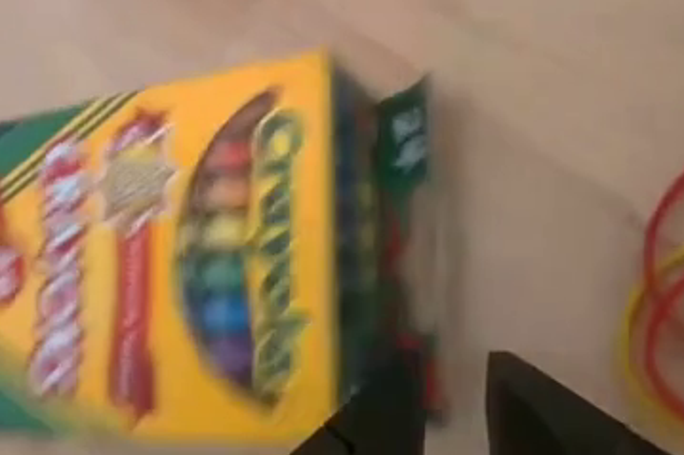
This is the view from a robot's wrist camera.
lateral correction for the yellow-and-green crayon box seen at 155,238: Left
gripper advance to level with the yellow-and-green crayon box seen at 155,238: 2.0 centimeters
